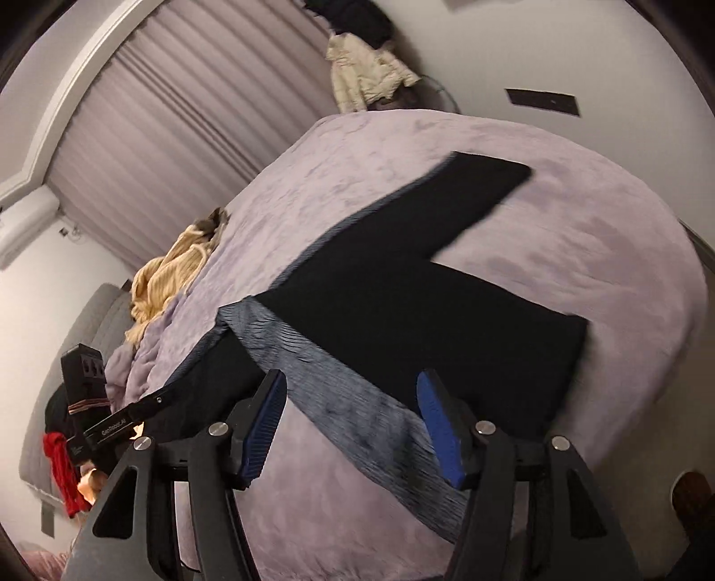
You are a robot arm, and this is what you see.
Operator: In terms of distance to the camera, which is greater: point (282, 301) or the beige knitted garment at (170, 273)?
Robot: beige knitted garment at (170, 273)
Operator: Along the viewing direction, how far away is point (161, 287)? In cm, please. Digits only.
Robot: 98.0
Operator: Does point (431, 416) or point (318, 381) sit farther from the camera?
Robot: point (318, 381)
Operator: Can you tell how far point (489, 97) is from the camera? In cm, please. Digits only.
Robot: 96.7
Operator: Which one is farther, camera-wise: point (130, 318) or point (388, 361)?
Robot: point (130, 318)
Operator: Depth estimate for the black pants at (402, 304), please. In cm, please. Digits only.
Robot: 19.4
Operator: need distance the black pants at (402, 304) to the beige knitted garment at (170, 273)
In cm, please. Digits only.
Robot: 111.9
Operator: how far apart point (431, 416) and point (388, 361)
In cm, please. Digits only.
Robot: 8.0
